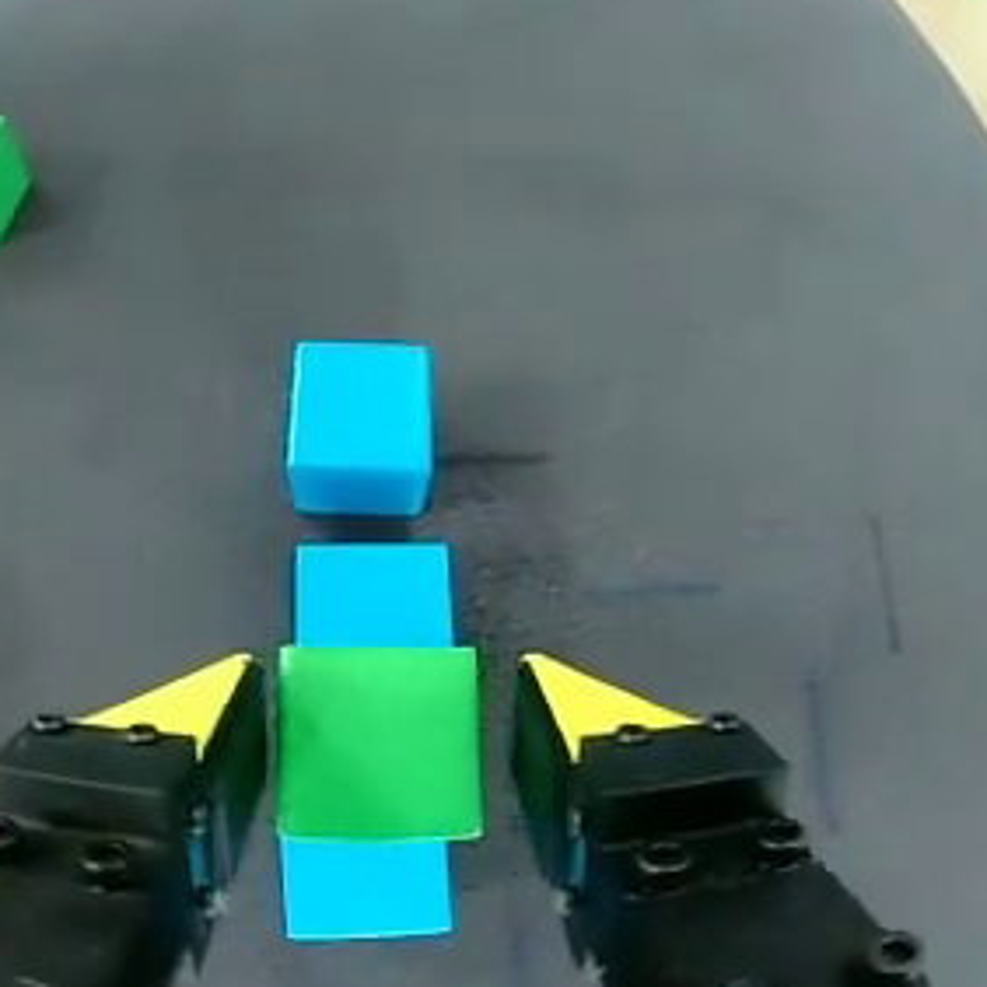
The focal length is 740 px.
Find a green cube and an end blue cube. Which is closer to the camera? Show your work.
Green cube: pixel (372, 722), depth: about 10.4 cm
End blue cube: pixel (358, 456), depth: about 15.0 cm
Depths: 10.4 < 15.0
Closer to the camera: green cube
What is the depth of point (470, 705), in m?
0.105
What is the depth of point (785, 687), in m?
0.154
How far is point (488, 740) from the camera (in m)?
0.149
